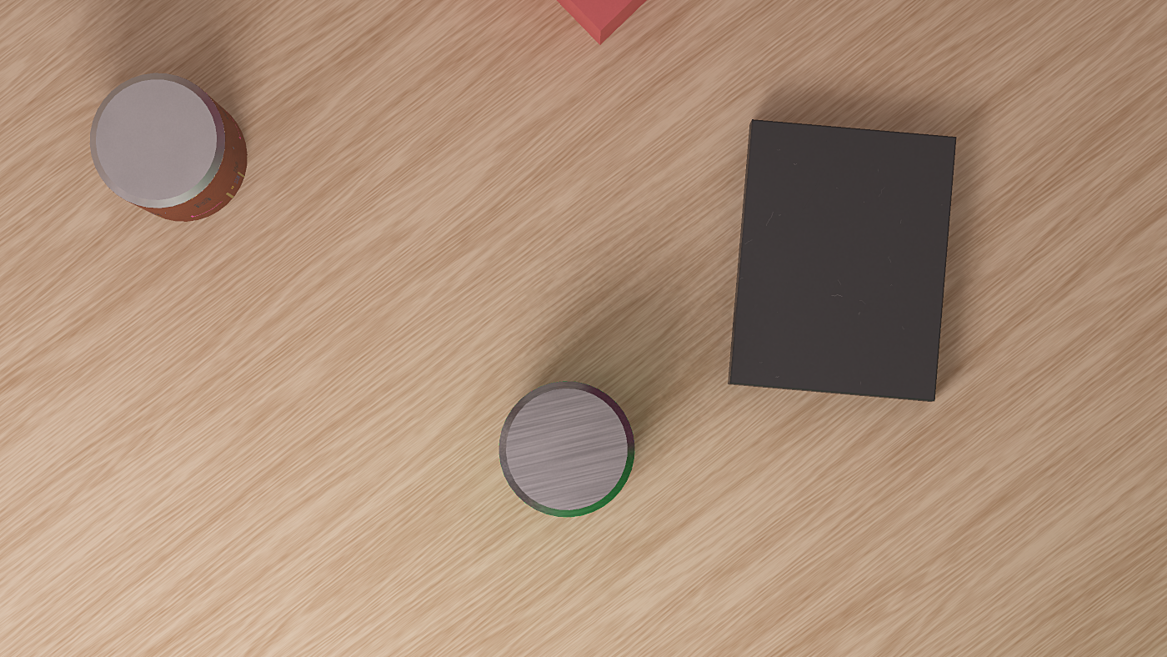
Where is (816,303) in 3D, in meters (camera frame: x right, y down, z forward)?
(0.133, -0.014, 1.628)

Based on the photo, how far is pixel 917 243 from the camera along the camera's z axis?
1.630 meters

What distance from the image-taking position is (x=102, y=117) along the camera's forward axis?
1.549 m

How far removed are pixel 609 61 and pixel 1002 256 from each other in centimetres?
25.6

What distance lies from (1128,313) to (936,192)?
13.6 cm

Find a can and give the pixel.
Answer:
(167, 147)

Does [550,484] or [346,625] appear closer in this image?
[550,484]

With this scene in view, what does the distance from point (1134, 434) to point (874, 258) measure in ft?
0.607

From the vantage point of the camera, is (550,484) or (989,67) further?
(989,67)

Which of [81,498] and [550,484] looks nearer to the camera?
[550,484]

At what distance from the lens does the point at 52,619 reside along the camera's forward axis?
164.9cm

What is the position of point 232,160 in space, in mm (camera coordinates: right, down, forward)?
(-196, -94, 1592)

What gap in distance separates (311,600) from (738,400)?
27.4cm

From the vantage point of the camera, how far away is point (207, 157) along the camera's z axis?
5.079ft

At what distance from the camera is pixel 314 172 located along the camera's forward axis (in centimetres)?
165.8

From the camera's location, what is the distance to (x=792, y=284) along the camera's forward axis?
5.344 ft

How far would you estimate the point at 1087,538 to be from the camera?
1.650m

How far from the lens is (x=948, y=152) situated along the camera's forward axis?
1.631 metres
